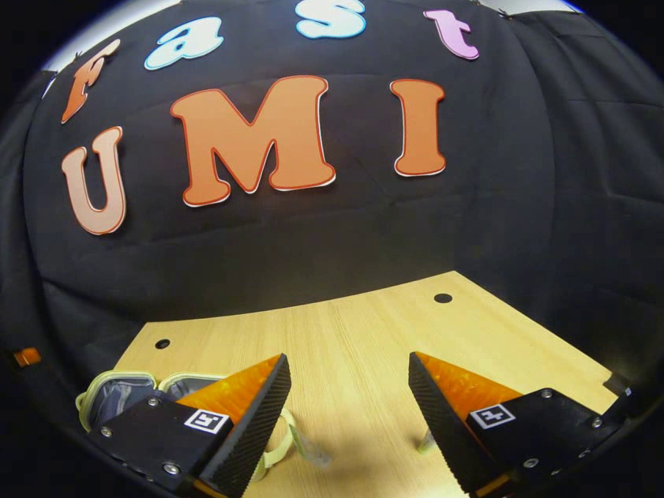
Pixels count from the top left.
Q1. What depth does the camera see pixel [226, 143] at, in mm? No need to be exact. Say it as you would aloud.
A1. Four hundred forty-seven millimetres

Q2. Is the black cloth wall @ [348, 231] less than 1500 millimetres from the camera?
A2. Yes

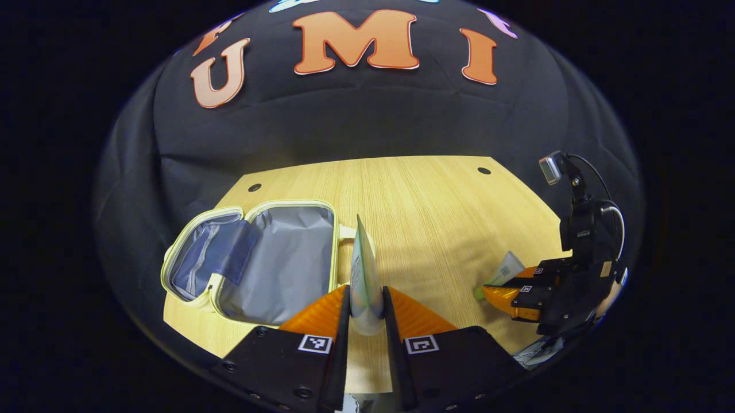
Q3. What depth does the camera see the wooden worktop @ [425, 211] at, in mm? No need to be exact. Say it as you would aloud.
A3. Four hundred forty-eight millimetres

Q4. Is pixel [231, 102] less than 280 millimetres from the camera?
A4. No

